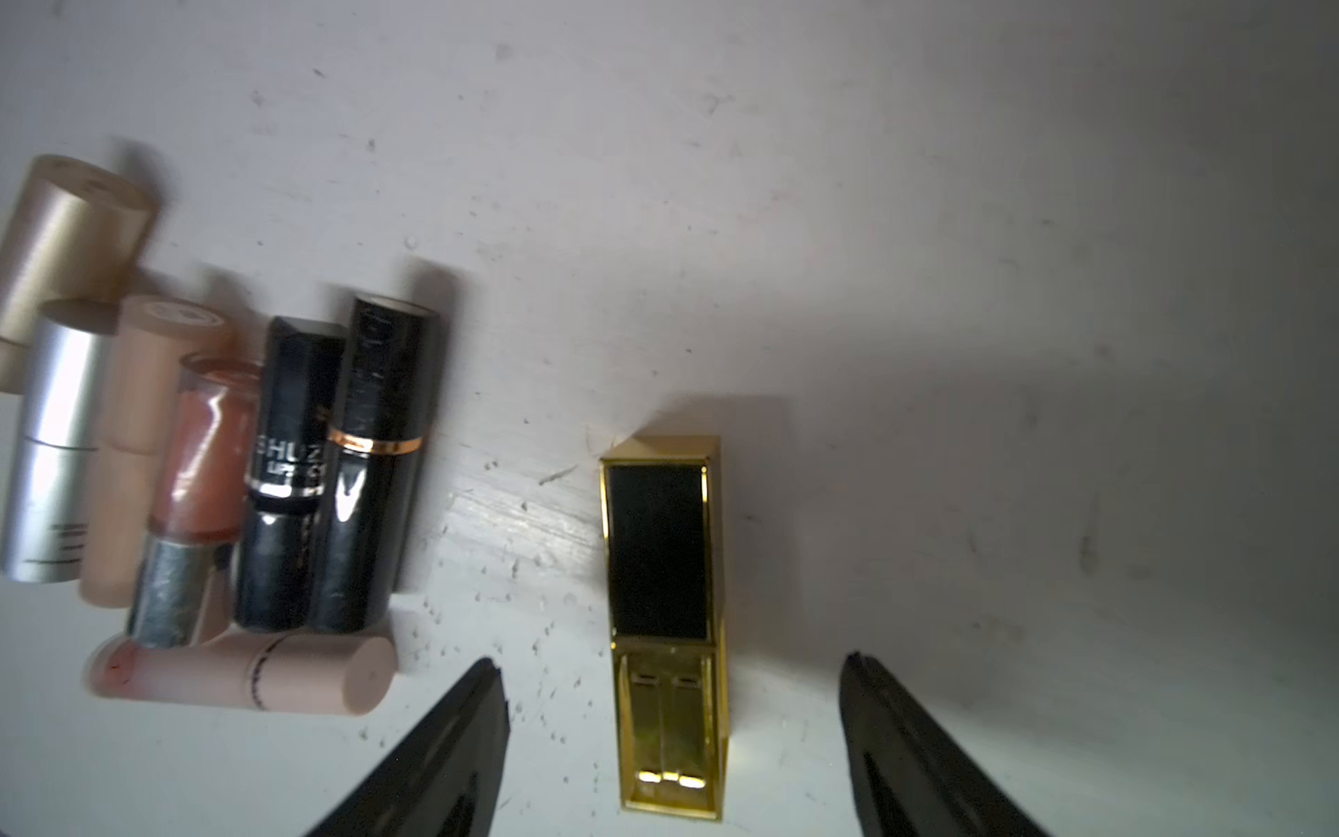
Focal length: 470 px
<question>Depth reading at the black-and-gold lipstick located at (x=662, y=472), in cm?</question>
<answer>9.4 cm</answer>
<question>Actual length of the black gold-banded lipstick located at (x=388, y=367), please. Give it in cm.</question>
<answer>7.9 cm</answer>
